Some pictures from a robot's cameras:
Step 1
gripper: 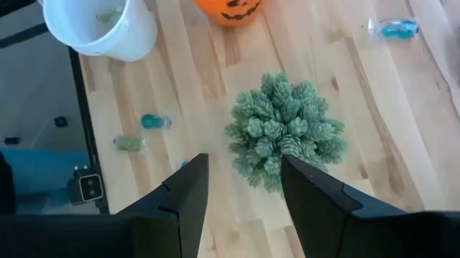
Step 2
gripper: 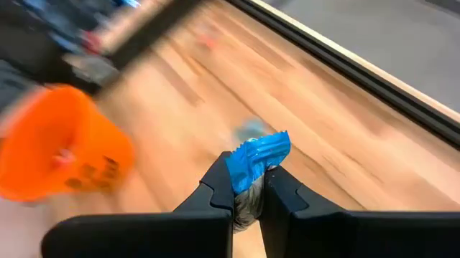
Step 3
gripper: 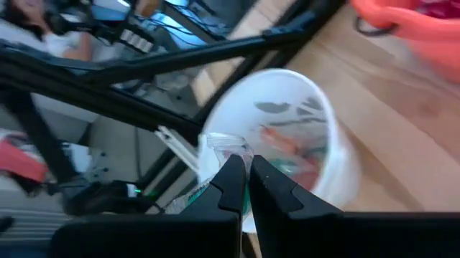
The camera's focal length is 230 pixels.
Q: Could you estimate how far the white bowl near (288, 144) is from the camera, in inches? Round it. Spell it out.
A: Ten inches
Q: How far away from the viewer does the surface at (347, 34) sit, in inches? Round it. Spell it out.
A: Twelve inches
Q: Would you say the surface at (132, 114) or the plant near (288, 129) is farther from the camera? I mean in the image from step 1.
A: The surface at (132, 114)
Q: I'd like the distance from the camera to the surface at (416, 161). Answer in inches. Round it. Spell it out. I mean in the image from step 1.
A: Thirteen inches
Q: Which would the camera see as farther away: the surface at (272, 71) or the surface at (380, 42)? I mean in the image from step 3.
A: The surface at (380, 42)
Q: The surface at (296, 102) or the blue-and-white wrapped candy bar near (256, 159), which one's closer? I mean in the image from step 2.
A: The blue-and-white wrapped candy bar near (256, 159)
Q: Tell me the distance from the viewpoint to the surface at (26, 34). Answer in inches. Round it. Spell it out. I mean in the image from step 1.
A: Sixty-one inches
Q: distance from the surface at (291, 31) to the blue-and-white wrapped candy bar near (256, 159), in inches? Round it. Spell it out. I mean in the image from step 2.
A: Fifteen inches
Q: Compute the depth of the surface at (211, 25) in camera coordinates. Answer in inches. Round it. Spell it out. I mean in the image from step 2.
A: Nineteen inches
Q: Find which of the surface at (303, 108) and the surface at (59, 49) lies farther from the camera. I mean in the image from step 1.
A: The surface at (59, 49)
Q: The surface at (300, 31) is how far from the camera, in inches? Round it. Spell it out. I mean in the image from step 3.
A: Thirteen inches
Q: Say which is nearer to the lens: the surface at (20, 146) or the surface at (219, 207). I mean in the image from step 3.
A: The surface at (219, 207)
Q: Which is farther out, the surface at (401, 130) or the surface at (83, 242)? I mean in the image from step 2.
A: The surface at (401, 130)
